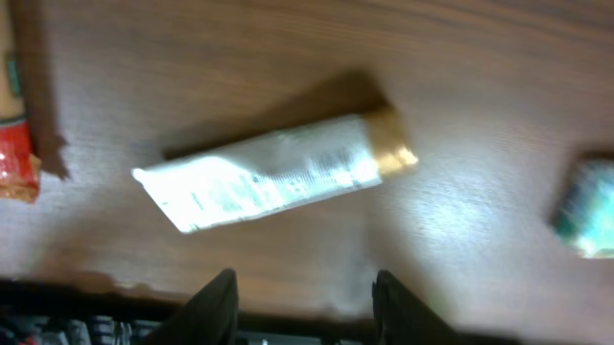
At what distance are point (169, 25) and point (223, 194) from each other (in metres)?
0.13

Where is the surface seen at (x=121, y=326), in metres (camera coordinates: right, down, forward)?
(-0.197, 0.167, 0.332)

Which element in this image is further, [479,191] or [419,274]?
[419,274]

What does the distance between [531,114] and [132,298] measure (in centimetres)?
42.3

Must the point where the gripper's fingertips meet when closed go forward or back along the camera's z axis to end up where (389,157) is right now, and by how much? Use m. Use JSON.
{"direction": "forward", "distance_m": 0.144}

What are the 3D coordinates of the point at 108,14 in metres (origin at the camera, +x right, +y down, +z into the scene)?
(-0.136, -0.109, 0.214)

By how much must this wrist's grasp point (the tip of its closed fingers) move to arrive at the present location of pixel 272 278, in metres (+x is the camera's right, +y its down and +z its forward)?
(-0.032, 0.076, 0.228)

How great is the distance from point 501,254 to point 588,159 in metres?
0.11

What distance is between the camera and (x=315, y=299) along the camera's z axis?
0.34 meters

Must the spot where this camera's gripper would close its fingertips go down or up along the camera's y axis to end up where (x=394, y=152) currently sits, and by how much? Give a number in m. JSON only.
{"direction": "up", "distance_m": 0.049}

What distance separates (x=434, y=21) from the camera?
0.21 metres

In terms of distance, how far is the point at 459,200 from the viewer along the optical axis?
0.907 ft

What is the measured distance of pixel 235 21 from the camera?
21.5 centimetres

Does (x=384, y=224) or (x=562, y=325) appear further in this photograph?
(x=562, y=325)

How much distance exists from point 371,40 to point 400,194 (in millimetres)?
131

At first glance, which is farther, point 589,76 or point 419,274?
point 419,274

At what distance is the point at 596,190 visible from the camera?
0.855 feet

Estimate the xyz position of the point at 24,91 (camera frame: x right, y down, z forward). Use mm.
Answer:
(-217, -62, 240)

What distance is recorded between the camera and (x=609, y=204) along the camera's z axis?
0.853 ft

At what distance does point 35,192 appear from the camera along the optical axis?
0.26 m

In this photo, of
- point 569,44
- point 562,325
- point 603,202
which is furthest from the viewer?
point 562,325

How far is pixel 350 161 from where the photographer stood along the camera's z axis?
23.9cm

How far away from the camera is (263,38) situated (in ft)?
0.72

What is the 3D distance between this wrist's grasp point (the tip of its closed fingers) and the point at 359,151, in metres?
0.16

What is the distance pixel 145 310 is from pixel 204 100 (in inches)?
10.00

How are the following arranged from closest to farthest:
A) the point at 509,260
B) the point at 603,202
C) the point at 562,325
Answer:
the point at 603,202
the point at 509,260
the point at 562,325

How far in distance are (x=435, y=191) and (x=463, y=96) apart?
84 mm
